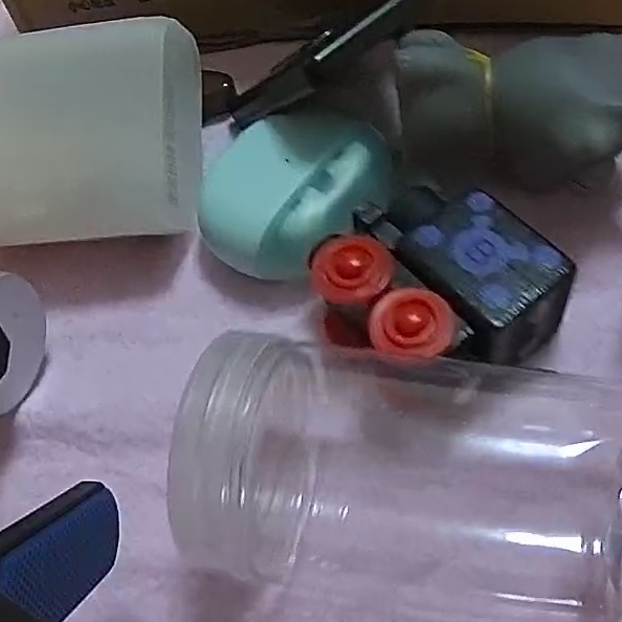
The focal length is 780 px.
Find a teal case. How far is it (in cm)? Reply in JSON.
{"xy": [294, 199], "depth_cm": 20.3}
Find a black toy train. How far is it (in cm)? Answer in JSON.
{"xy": [451, 293], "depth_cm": 17.6}
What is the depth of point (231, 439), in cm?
13.6
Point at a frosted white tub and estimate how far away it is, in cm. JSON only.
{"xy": [53, 131], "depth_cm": 19.6}
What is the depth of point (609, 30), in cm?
25.4
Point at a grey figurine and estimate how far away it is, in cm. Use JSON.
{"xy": [535, 110], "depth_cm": 18.9}
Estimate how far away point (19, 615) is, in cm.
7.6
